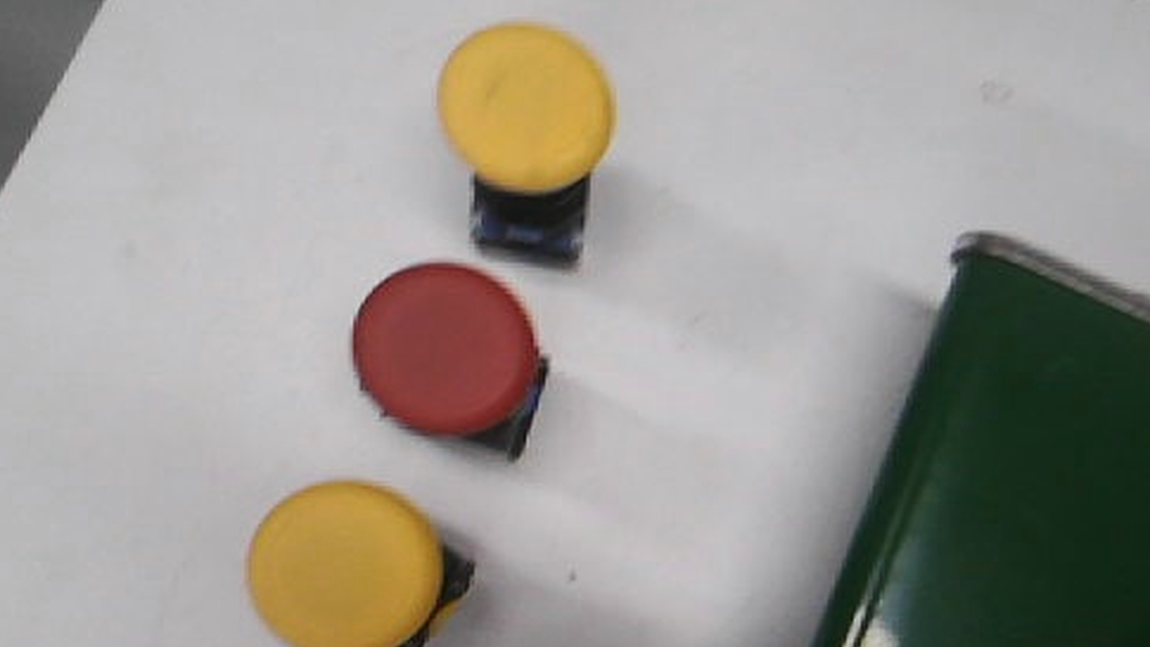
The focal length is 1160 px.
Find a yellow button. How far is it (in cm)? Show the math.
Position in the image: (525, 93)
Endpoints: (439, 109), (612, 109)
Apparent size = 612 - 439 = 173 px
Real size ≈ 3.7 cm
Distance = focal length · real size / apparent size = 1160 · 3.7 / 173 = 24.8 cm
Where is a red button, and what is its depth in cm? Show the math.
Position in the image: (444, 347)
Endpoints: (354, 349), (537, 349)
Apparent size = 537 - 354 = 183 px
Real size ≈ 3.8 cm
Distance = focal length · real size / apparent size = 1160 · 3.8 / 183 = 24.1 cm
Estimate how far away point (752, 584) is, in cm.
32.8
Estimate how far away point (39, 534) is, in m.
0.303
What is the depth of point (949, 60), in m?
0.348
